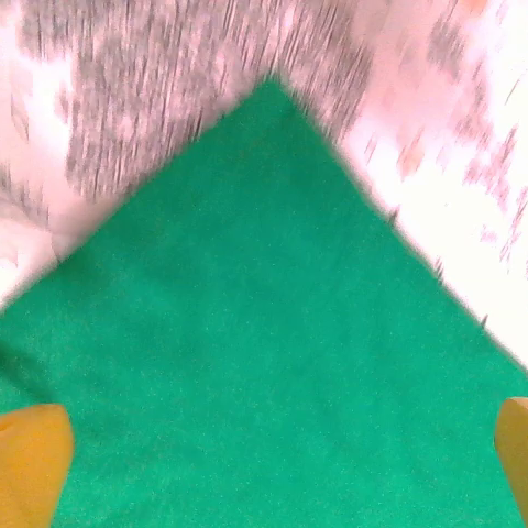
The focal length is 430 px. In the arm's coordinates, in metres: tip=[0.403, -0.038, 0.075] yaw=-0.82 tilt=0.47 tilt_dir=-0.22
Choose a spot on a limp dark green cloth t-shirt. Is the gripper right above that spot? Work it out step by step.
Limp dark green cloth t-shirt: pixel (256, 362)
Where the gripper would land: (214, 334)
Gap right in the picture ≈ 0.015 m
Gap up in the picture ≈ -0.013 m
Picture right, in the arm's axes = (cos(yaw), sin(yaw)) = (cos(-0.82), sin(-0.82)) = (0.682, -0.731)
Picture up, in the arm's axes = (-sin(yaw), cos(yaw)) = (0.731, 0.682)
Move = gap right * picture right + gap up * picture up = 0.015 * (0.682, -0.731) + (-0.013) * (0.731, 0.682) = (0.001, -0.020) m
Goal = tip + move = (0.403, -0.038) + (0.001, -0.020) = (0.404, -0.058) m
Length of the move = sqrt(0.001^2 + (-0.020)^2) = 0.02002 m
Lined up (within 0.02 m)? 0.02002 >= 0.02, so no
